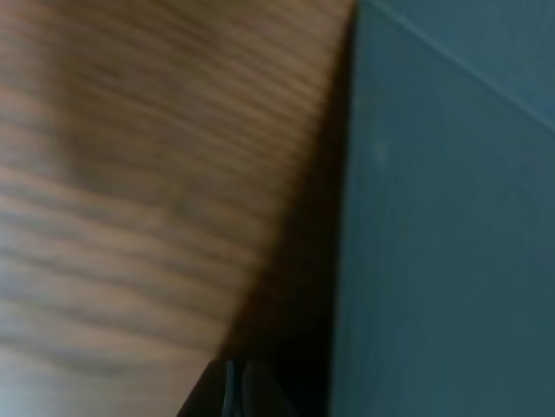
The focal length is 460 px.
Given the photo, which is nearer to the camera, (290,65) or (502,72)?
(290,65)

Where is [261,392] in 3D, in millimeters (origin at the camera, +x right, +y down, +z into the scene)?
(-3, 30, 75)

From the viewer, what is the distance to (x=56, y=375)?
6.26 inches

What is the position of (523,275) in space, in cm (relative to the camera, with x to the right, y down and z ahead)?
(11.2, 3.1, 21.8)

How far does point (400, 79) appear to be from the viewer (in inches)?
7.30

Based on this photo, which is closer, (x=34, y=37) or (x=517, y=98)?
(x=34, y=37)

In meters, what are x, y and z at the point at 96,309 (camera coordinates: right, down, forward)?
(-0.067, 0.037, 0.160)

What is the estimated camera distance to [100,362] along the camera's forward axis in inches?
6.56

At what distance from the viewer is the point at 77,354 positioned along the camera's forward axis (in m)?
0.161

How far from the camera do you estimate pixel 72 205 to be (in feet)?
0.480

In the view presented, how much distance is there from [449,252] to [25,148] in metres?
0.157

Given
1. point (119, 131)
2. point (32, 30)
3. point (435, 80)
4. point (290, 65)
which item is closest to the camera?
point (32, 30)

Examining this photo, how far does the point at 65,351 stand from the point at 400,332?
4.70 inches

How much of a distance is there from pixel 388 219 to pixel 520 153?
0.110m

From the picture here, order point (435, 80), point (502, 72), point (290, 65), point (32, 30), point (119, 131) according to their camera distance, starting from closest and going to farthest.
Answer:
point (32, 30), point (119, 131), point (290, 65), point (435, 80), point (502, 72)

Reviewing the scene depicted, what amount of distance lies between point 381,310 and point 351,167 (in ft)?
0.161

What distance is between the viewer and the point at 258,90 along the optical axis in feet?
0.557

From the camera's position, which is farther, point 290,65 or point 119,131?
point 290,65

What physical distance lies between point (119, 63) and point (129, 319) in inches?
3.63

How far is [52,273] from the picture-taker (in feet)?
0.488

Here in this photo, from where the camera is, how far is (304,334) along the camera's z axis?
0.707 feet

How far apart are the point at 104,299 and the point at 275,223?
0.074m

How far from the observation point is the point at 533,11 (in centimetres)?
22.9
